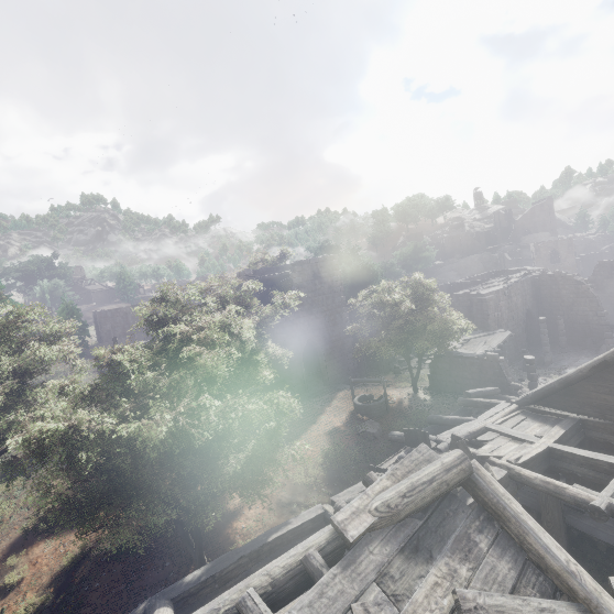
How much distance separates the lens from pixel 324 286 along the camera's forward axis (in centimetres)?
2680

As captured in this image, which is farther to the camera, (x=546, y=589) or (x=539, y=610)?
(x=546, y=589)

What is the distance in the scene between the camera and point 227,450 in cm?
1061

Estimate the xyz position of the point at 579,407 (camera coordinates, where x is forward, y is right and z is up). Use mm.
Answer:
(12384, 9872, -3641)

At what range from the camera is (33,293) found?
6963 centimetres

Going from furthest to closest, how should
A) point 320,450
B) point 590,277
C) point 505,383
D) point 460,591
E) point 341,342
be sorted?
point 590,277 → point 341,342 → point 505,383 → point 320,450 → point 460,591

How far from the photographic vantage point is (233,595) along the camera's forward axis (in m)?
4.14

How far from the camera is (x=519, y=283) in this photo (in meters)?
32.6

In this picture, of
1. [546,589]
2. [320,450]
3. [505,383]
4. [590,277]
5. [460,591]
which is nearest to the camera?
[460,591]

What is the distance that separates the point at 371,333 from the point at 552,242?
51203mm

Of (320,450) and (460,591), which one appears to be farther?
(320,450)

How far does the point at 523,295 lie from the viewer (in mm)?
32880

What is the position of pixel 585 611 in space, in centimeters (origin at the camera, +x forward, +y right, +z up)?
(428, 343, -372)

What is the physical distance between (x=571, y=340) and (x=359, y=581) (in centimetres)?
3787

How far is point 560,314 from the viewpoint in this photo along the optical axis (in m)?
33.0

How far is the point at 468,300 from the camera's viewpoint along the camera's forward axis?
30155mm

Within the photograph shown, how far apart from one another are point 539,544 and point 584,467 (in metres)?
7.56

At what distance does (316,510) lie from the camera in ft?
32.5

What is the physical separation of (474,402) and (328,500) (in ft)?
25.4

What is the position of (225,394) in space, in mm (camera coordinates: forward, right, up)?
(11826, -2646, -2866)

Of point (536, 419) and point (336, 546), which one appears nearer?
point (336, 546)

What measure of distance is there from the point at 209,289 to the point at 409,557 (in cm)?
1511

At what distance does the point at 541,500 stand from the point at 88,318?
2781 inches
